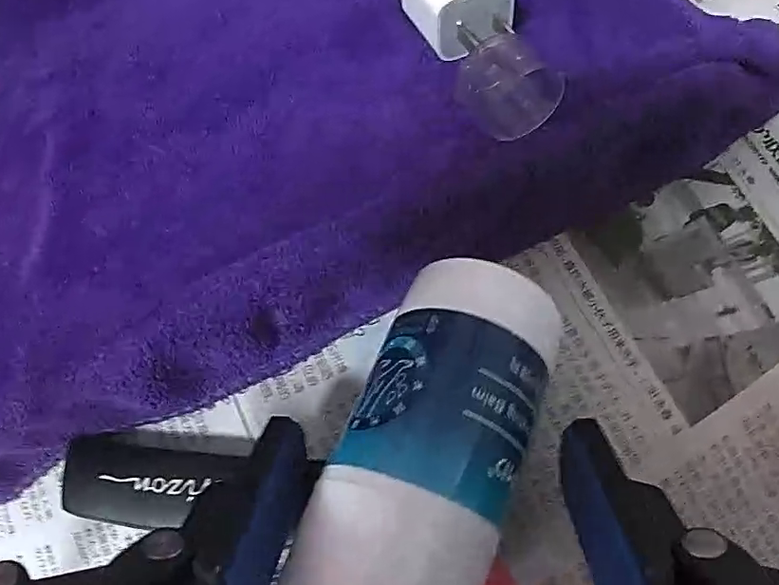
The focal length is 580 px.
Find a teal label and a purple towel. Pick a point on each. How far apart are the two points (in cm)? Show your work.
Teal label: at (443, 418), depth ≈ 9.8 cm
Purple towel: at (212, 143), depth ≈ 17.1 cm
Difference across the image ≈ 9.8 cm
Depth difference = 17.1 − 9.8 = 7.3 cm
Total distance = √(difference across the image² + depth difference²) = √(9.8² + 7.3²) = 12.2 cm
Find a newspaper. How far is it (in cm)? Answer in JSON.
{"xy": [707, 306], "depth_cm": 14.8}
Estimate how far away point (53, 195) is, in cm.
16.6
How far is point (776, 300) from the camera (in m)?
0.148
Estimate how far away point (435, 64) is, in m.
0.181
